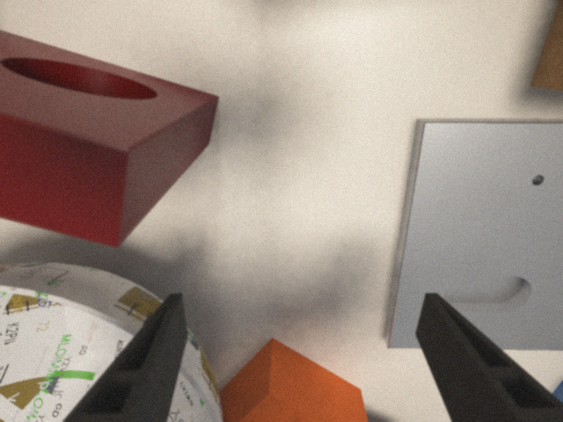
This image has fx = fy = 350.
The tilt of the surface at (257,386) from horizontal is 90°.
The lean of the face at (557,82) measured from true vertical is 0°.
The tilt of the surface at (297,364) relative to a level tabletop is 90°.
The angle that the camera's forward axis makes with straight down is 24°.
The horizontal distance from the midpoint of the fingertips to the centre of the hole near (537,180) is 0.10 meters.
